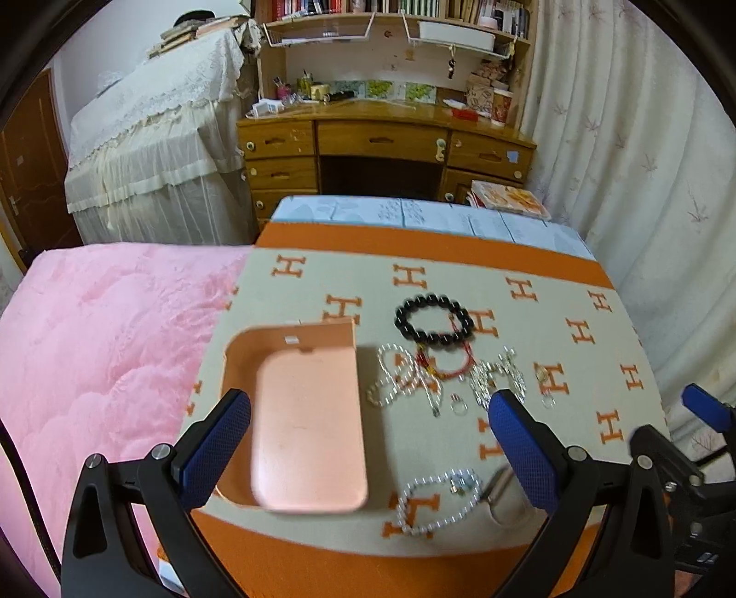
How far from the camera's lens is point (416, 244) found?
438 mm

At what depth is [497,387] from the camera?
0.28 metres

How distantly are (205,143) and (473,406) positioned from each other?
1.27m

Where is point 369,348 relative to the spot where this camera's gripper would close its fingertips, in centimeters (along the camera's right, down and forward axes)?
(0.3, 0.6, 18.5)

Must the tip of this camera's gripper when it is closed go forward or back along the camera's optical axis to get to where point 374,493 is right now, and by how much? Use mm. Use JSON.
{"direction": "forward", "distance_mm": 86}

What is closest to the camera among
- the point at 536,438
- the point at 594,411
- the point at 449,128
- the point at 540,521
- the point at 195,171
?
the point at 536,438

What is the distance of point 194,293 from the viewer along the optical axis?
0.53m

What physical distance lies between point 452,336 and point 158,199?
57.53 inches

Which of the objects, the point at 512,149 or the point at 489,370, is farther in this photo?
the point at 512,149

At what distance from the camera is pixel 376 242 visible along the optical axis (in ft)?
1.44

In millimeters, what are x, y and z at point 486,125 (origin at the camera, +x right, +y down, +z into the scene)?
(483, -749, 880)

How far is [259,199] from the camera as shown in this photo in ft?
3.82

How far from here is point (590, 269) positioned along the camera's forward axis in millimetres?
423

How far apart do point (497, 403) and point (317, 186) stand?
117.1cm

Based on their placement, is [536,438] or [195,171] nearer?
[536,438]

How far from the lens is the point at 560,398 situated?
0.27 m

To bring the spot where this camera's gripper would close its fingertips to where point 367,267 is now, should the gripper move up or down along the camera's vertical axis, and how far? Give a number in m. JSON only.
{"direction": "up", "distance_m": 0.099}

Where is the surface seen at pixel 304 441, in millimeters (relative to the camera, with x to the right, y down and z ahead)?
(-59, 123, 245)

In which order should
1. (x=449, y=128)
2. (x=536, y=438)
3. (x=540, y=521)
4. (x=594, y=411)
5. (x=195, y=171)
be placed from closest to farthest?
1. (x=536, y=438)
2. (x=540, y=521)
3. (x=594, y=411)
4. (x=449, y=128)
5. (x=195, y=171)

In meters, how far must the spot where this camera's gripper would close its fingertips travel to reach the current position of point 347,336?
0.17

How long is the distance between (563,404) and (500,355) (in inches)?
4.11

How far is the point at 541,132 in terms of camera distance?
0.78 meters

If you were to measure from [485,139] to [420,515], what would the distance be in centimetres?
110.2

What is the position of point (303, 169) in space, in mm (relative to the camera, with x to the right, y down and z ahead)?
(-256, -585, 1032)

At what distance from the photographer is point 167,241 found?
1228mm

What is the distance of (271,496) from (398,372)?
181mm
